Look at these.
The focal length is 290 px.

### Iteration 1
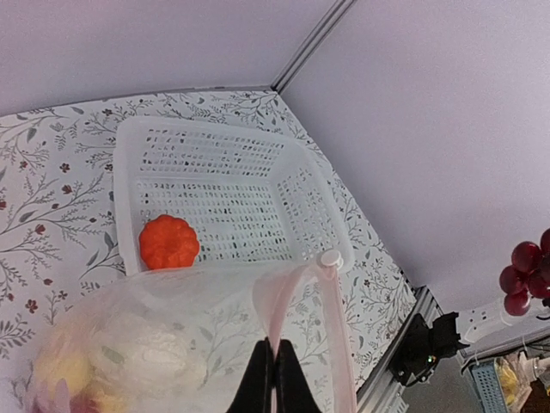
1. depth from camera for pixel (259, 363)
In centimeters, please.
7.6 cm or so.
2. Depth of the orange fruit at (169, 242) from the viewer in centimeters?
Its depth is about 34.7 cm.
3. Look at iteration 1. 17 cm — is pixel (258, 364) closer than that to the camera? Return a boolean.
true
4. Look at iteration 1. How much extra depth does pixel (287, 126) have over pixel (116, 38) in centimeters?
I'd say 35.1 cm.

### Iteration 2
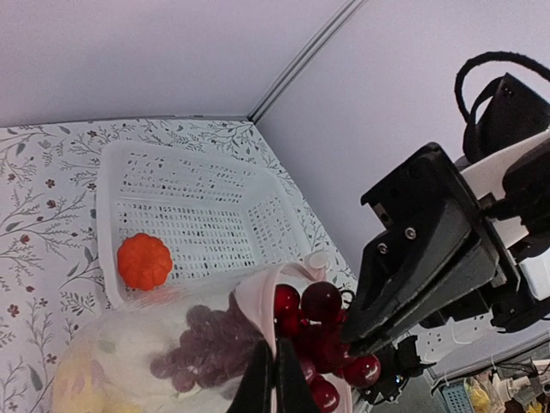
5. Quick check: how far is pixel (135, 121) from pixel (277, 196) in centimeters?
About 34.9 cm, straight-line.
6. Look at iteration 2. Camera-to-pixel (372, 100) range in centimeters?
69.7 cm or so.
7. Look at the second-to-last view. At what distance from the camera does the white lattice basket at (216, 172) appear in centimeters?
Close to 50.8 cm.
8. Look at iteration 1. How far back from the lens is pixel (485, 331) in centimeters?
42.0 cm or so.
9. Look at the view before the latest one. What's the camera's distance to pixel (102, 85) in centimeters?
46.2 cm.
